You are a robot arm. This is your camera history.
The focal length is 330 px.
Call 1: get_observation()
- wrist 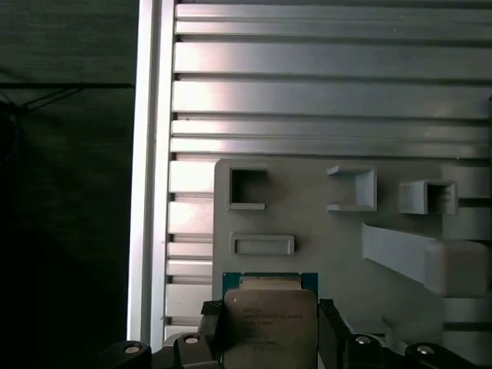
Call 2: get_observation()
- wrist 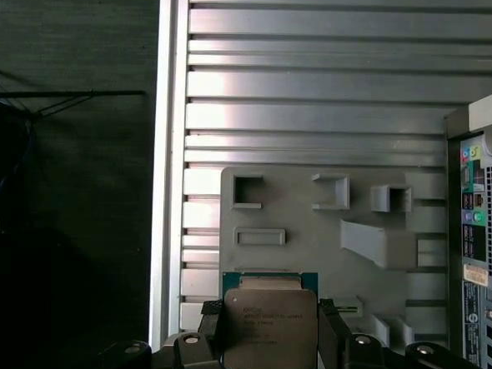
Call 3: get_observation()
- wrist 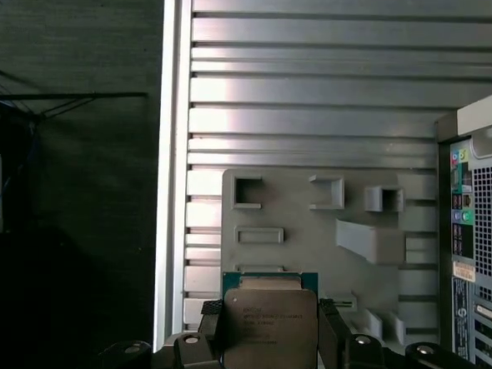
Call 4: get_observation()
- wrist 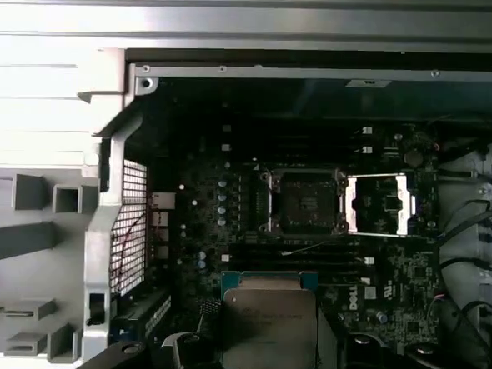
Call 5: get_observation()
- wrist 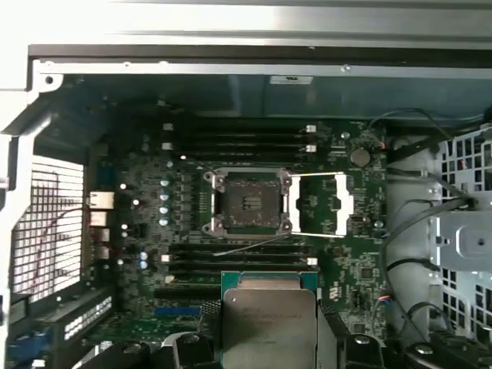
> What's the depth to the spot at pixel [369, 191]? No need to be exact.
Estimated at 0.35 metres.
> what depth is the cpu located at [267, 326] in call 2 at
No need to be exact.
Looks like 0.15 metres.
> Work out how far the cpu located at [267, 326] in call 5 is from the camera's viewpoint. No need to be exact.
It's about 0.15 metres away.
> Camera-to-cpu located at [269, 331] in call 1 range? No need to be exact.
Estimated at 0.15 metres.
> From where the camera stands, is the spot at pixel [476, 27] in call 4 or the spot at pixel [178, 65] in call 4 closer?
The spot at pixel [178, 65] in call 4 sits closer.
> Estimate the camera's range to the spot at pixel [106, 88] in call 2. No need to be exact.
Roughly 1.29 metres from the viewpoint.
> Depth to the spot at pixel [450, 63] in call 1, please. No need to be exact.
Somewhere near 0.32 metres.
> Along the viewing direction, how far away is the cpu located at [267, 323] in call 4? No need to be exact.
It's 0.15 metres away.
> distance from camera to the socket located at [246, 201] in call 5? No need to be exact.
About 0.35 metres.
